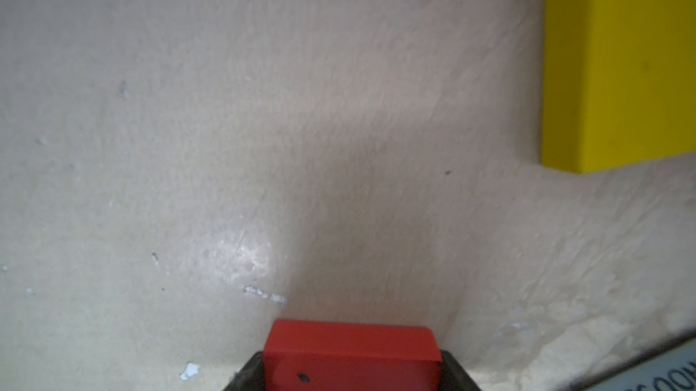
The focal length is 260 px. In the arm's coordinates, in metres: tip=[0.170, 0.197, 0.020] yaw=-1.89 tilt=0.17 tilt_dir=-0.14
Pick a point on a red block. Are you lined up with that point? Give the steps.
Red block: pixel (347, 374)
Where the gripper would land: (350, 370)
Error right in the picture ≈ 0.000 m
Error up in the picture ≈ 0.006 m
Picture right, in the arm's axes = (cos(yaw), sin(yaw)) = (cos(-1.89), sin(-1.89)) = (-0.314, -0.949)
Picture up, in the arm's axes = (-sin(yaw), cos(yaw)) = (0.949, -0.314)
Move = error right × picture right + error up × picture up = 0.000 × (-0.314, -0.949) + 0.006 × (0.949, -0.314) = (0.006, -0.002) m
Target = tip + move = (0.170, 0.197) + (0.006, -0.002) = (0.176, 0.195) m
Distance to move = √(0.006² + (-0.002)²) = 0.006 m
Lined up (within 0.02 m)? 0.006 < 0.02, so yes
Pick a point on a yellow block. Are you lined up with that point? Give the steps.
Yellow block: pixel (627, 74)
Where the gripper would land: (350, 370)
Error right in the picture ≈ 0.064 m
Error up in the picture ≈ 0.090 m
Picture right, in the arm's axes = (cos(yaw), sin(yaw)) = (cos(-1.89), sin(-1.89)) = (-0.314, -0.949)
Picture up, in the arm's axes = (-sin(yaw), cos(yaw)) = (0.949, -0.314)
Move = error right × picture right + error up × picture up = 0.064 × (-0.314, -0.949) + 0.090 × (0.949, -0.314) = (0.065, -0.089) m
Target = tip + move = (0.170, 0.197) + (0.065, -0.089) = (0.235, 0.108) m
Distance to move = √(0.065² + (-0.089)²) = 0.110 m
Lined up (within 0.02 m)? 0.110 ≥ 0.02, so no
